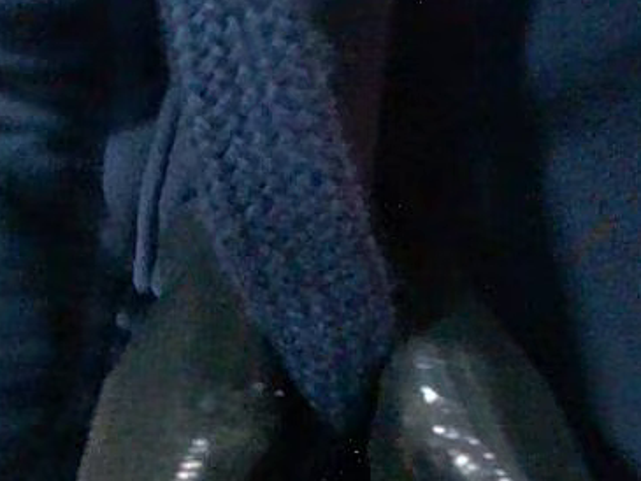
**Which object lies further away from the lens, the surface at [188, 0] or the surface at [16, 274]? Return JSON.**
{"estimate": "surface at [16, 274]"}

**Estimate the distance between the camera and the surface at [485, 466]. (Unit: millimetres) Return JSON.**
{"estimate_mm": 59}

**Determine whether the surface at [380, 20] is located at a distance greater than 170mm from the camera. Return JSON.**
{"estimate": false}

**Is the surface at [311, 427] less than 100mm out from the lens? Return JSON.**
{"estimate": true}

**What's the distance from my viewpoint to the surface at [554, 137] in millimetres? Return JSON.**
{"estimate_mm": 89}

